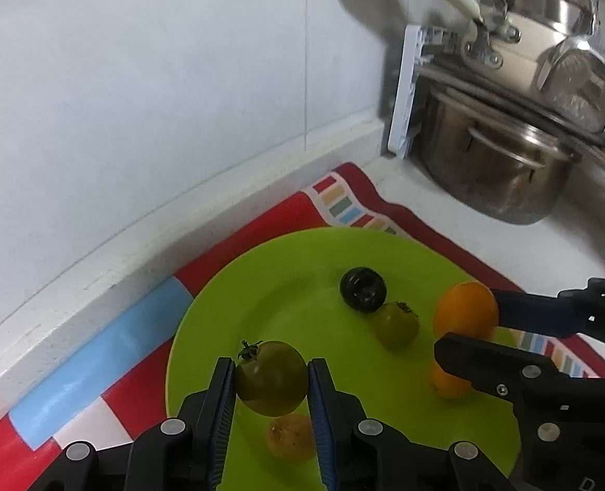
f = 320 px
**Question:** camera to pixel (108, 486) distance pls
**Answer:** Roughly 2.1in from the viewpoint.

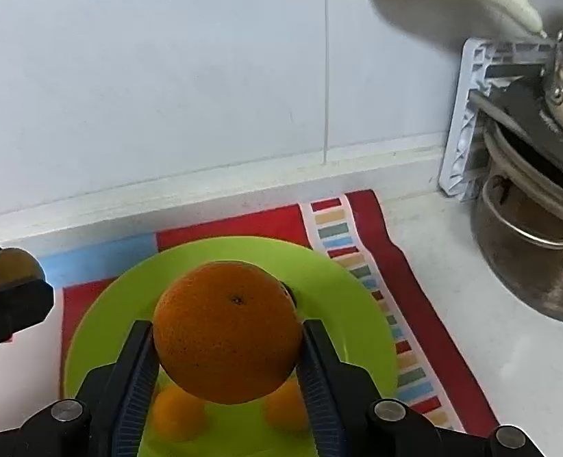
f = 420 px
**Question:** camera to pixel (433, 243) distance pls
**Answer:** Roughly 14.5in from the viewpoint.

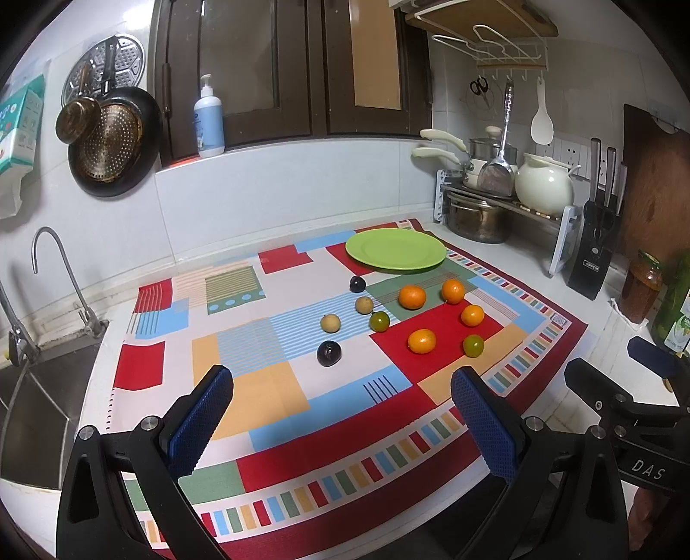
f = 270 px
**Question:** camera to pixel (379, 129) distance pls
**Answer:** Roughly 25.0in from the viewpoint.

